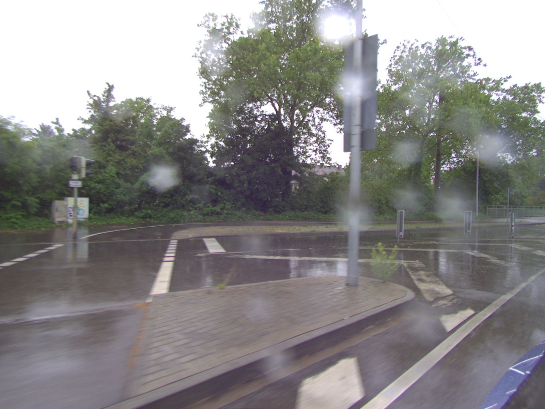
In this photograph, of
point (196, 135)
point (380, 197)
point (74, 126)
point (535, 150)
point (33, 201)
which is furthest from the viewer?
point (535, 150)

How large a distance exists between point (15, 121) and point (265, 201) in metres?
15.7

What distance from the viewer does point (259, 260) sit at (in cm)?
2343

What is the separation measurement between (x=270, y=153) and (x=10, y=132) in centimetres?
1483

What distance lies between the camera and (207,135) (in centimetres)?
2370

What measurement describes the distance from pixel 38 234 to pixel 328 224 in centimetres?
1590

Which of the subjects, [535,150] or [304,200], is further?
[535,150]

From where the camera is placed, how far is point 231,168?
2381cm

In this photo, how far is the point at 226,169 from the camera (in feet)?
77.5

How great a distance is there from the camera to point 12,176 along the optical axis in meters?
14.5

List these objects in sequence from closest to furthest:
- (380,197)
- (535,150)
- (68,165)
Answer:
(68,165)
(380,197)
(535,150)

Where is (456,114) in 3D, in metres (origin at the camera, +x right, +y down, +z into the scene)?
(13.78, -6.49, 26.40)

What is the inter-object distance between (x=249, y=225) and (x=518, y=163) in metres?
35.3

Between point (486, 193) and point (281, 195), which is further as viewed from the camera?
point (486, 193)

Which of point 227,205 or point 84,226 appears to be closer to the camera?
point 84,226

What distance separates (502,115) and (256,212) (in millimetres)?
26617

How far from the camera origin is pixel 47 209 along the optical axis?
16.7 metres

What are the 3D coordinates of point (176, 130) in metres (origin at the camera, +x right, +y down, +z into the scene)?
(-6.57, -4.92, 22.75)

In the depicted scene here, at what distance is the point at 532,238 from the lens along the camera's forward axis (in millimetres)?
16448

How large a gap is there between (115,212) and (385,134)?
77.4 ft

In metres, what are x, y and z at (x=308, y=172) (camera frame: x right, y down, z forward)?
(2.77, -2.39, 26.93)

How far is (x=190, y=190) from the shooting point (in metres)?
22.9

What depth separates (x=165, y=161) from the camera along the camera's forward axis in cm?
2000
